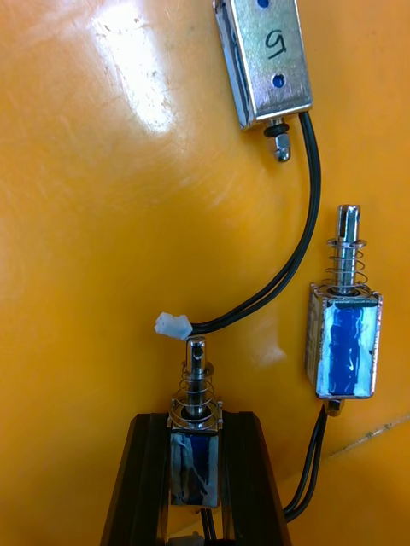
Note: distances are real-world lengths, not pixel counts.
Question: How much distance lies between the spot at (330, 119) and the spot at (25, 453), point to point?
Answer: 135 mm

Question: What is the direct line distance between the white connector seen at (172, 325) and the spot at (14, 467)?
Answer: 73 mm

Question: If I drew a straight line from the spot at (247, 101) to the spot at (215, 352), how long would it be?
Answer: 69 mm

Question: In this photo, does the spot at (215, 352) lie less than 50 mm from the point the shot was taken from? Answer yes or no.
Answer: no

